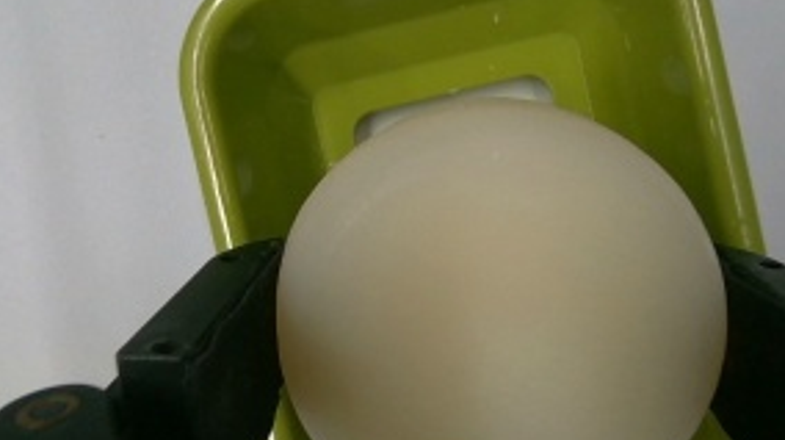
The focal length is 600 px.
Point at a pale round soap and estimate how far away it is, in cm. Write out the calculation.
Position in the image: (501, 291)
Endpoints: (277, 316), (725, 316)
Apparent span = 725 - 277 = 448 px
Physical span ≈ 6.0 cm
Depth = focal length × physical span / apparent span = 600 × 6.0 / 448 = 8.0 cm
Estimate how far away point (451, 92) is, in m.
0.129
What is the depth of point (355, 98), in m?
0.128
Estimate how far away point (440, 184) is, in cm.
7.5
